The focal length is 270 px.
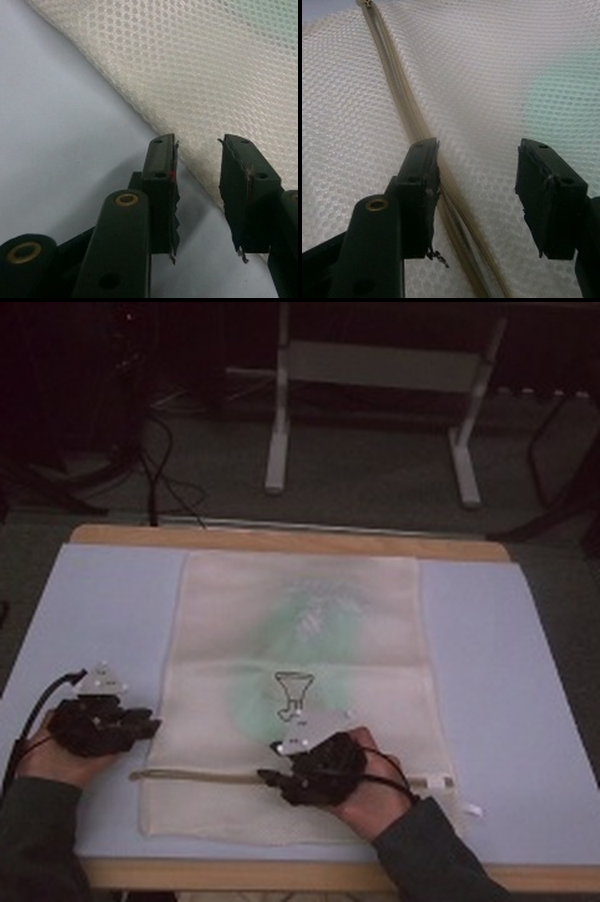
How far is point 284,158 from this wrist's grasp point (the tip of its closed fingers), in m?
0.047

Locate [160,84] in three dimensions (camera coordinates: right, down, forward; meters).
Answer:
(0.006, -0.032, 0.134)

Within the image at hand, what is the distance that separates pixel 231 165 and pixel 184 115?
0.049 meters

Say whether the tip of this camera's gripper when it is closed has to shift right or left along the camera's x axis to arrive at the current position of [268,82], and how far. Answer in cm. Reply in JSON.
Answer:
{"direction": "right", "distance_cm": 4.5}

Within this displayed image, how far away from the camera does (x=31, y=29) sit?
0.151m

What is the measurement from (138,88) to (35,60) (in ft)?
0.185

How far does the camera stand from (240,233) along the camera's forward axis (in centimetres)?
7.7

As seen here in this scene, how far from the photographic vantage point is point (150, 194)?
74mm

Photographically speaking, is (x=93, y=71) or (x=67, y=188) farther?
(x=93, y=71)

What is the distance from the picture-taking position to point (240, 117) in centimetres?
13.2

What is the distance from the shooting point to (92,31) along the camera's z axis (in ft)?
0.451

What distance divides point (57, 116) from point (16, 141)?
21 millimetres

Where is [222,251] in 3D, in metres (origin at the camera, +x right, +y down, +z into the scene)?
(0.031, 0.043, 0.110)

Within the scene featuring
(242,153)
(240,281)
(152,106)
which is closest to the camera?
(242,153)

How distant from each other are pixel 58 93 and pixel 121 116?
0.107 feet

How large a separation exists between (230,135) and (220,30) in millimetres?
82

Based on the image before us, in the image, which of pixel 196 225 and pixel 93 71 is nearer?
pixel 196 225

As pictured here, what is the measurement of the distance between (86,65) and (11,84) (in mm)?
37

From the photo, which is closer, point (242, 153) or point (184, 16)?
point (242, 153)

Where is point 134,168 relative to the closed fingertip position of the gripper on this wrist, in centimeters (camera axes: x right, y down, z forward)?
(-2.6, 0.1, 1.0)

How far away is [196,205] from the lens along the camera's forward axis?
0.117 metres

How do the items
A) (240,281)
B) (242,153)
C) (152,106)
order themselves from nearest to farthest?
(242,153), (240,281), (152,106)

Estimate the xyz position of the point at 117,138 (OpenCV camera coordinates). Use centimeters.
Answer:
(-1.4, -0.5, 12.8)

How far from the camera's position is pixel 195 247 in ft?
0.362

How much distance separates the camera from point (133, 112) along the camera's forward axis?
5.26 inches

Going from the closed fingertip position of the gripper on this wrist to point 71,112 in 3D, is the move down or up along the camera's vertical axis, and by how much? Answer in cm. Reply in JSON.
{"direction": "up", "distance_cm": 2.5}

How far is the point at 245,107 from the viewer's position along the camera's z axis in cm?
13.4
